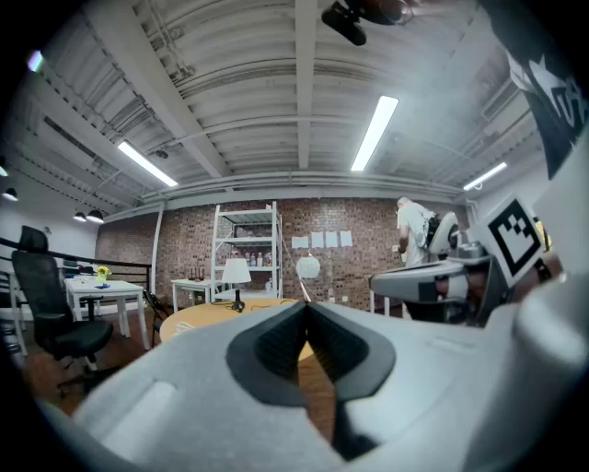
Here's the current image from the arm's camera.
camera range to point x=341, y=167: 2.42 m
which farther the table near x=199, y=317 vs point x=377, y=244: point x=377, y=244
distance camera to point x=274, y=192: 2.51 m
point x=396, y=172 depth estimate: 2.36 m
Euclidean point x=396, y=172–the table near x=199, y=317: 3.55 m
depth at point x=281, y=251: 2.27 m
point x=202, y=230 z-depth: 2.36 m
